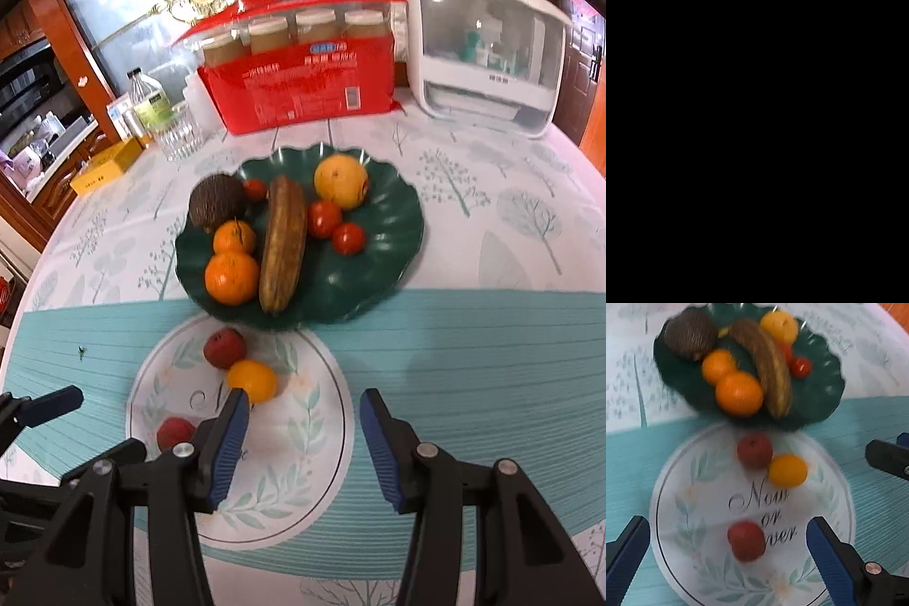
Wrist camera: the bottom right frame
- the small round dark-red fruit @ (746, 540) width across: 27 mm
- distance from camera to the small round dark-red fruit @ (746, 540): 170 mm
